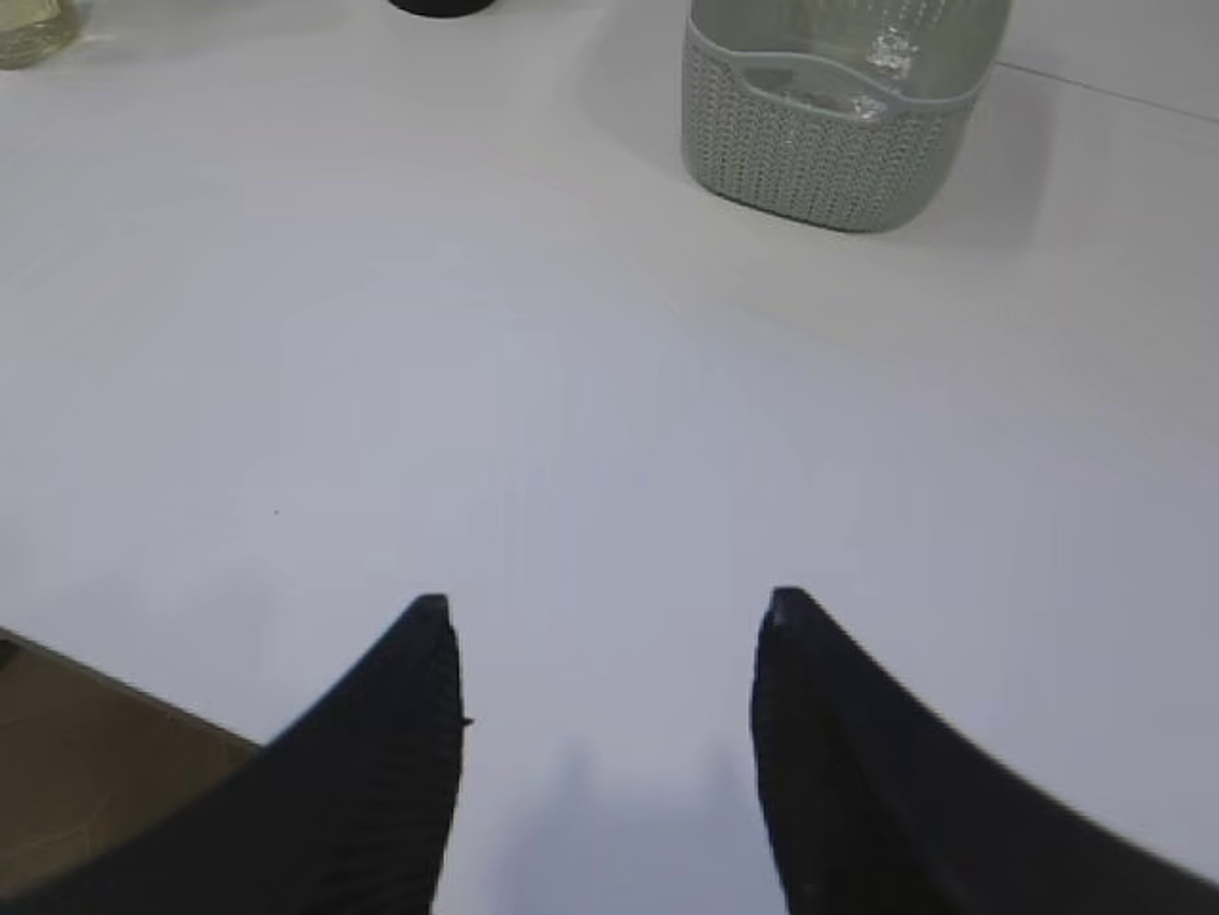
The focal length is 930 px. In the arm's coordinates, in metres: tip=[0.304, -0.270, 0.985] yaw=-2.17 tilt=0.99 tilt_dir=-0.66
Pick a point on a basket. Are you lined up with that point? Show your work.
Basket: pixel (839, 119)
Going straight down, the gripper lands at: (532, 861)
Offset right in the picture ≈ 0.134 m
Offset up in the picture ≈ 0.314 m
Picture right, in the arm's axes = (cos(yaw), sin(yaw)) = (cos(-2.17), sin(-2.17)) = (-0.564, -0.826)
Picture up, in the arm's axes = (-sin(yaw), cos(yaw)) = (0.826, -0.564)
Move = offset right × picture right + offset up × picture up = 0.134 × (-0.564, -0.826) + 0.314 × (0.826, -0.564) = (0.184, -0.288) m
Target = tip + move = (0.304, -0.270) + (0.184, -0.288) = (0.488, -0.558) m
Distance to move = √(0.184² + (-0.288)²) = 0.342 m
Lined up (within 0.02 m)? 0.342 ≥ 0.02, so no
